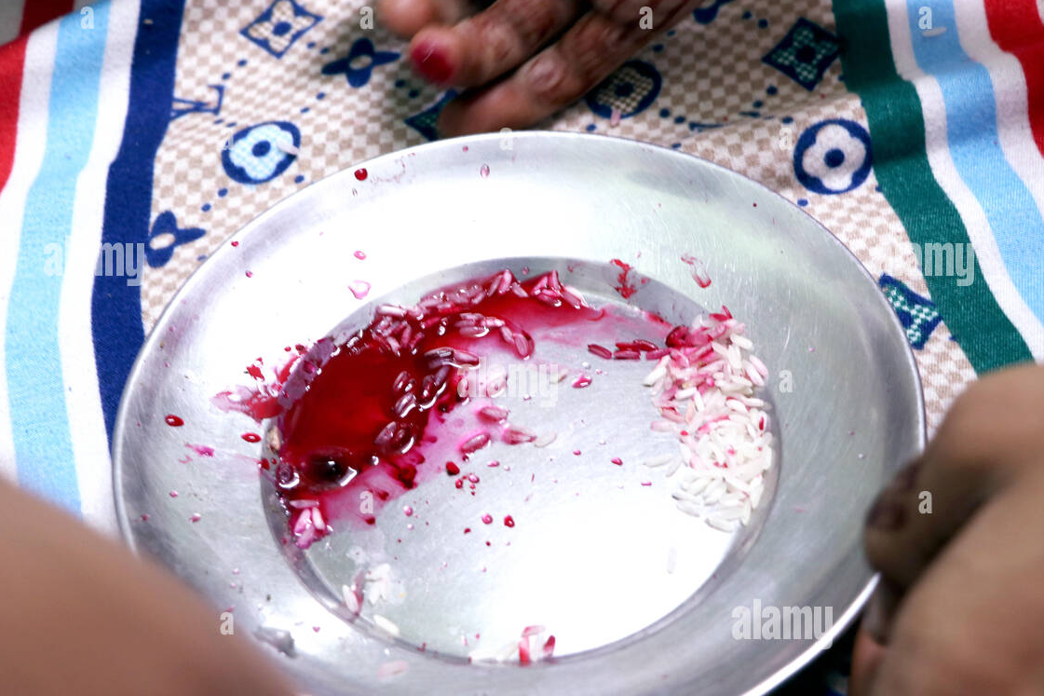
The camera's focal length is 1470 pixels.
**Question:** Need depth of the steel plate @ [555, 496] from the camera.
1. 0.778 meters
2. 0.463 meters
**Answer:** 2

